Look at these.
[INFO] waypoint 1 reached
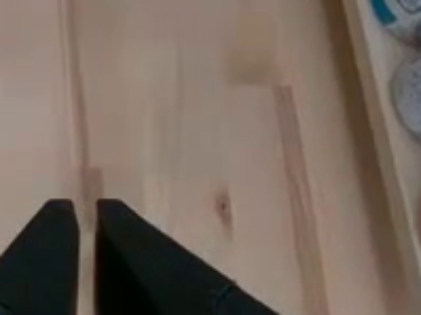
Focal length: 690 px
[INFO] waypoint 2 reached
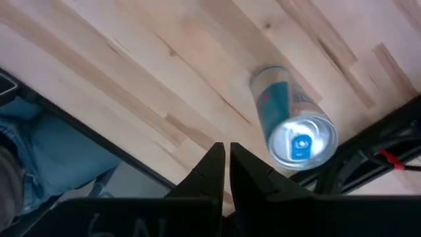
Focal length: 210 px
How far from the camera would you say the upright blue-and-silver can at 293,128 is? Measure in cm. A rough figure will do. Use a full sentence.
Measured from the camera, the upright blue-and-silver can at 293,128 is 16 centimetres away.
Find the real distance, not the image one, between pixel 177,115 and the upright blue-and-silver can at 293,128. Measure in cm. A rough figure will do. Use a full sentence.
The straight-line distance between pixel 177,115 and the upright blue-and-silver can at 293,128 is 19 centimetres.
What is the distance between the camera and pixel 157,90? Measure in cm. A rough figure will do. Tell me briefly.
The scene depth at pixel 157,90 is 30 centimetres.
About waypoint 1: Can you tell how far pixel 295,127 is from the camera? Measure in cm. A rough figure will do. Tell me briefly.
The distance from the camera to pixel 295,127 is 39 centimetres.
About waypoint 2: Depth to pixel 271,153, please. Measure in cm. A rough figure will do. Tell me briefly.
The distance from the camera to pixel 271,153 is 17 centimetres.
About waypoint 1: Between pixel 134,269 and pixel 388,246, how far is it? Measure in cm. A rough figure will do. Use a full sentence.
The real-world distance between pixel 388,246 and pixel 134,269 is approximately 32 centimetres.
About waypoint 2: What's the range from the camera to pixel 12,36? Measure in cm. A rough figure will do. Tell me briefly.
The picture puts pixel 12,36 at a depth of 27 centimetres.
